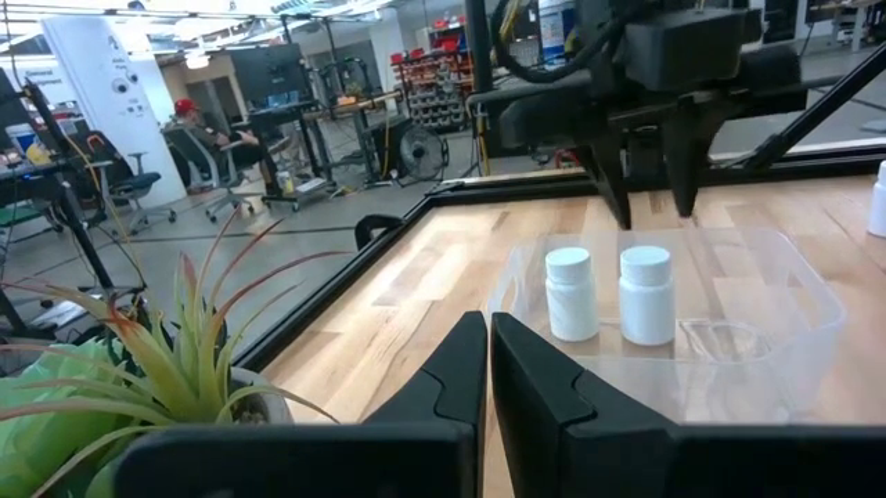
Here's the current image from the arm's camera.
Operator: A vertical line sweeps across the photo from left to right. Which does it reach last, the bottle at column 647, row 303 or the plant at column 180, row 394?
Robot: the bottle
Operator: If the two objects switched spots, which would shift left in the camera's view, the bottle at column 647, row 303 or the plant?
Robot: the bottle
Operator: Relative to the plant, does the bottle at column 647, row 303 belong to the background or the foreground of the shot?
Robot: the background
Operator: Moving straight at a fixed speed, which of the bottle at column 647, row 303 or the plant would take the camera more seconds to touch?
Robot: the bottle
